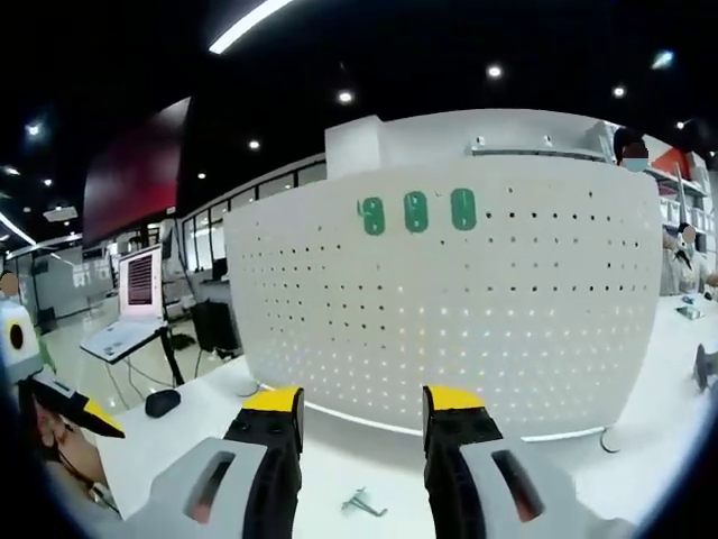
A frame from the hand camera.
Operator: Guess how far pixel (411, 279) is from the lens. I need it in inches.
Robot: 10.4 in
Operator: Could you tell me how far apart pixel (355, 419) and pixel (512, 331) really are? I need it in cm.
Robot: 27.9 cm
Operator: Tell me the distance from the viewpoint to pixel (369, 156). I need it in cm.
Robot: 243.3 cm
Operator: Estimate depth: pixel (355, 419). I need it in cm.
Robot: 34.4 cm
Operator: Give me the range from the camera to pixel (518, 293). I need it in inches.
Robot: 8.3 in
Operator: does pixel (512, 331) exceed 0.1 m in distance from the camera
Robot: yes
